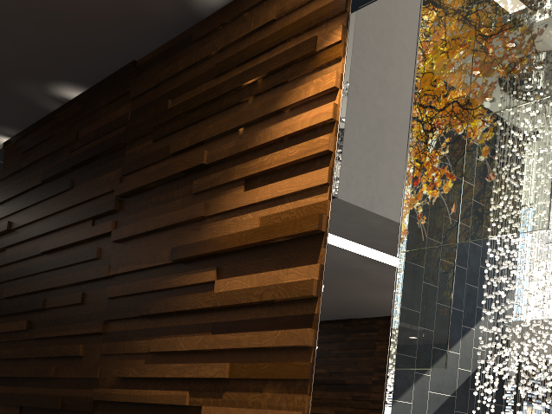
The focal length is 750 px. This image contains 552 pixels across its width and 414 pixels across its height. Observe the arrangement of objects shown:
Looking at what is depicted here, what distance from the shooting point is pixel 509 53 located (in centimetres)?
346

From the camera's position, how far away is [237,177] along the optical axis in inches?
100

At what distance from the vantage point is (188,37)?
122 inches

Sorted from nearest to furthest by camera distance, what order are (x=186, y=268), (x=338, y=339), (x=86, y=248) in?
(x=338, y=339) → (x=186, y=268) → (x=86, y=248)

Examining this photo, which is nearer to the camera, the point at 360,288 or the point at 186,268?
the point at 360,288

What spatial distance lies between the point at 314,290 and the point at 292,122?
1.85 feet

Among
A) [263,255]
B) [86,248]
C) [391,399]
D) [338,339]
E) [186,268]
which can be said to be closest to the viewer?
[338,339]

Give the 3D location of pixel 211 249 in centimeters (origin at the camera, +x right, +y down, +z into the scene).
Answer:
(-22, 14, 255)

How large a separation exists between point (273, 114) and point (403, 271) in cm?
135

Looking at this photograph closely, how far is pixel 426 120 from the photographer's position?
147 inches

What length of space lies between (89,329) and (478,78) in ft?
6.72

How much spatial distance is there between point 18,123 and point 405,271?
86.9 inches

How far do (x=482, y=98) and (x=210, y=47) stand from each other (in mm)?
1297

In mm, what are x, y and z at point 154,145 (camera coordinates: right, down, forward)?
(-475, -227, 3104)

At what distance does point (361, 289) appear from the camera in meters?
2.22

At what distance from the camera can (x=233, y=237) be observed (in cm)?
246

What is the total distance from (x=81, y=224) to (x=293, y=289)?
161cm

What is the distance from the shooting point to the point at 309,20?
2476 millimetres

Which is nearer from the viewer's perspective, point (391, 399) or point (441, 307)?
point (441, 307)

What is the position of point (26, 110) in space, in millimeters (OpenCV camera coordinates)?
(-1257, -463, 4062)

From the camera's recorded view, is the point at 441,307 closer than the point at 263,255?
No

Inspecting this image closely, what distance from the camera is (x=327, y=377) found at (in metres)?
2.08

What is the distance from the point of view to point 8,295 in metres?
3.97
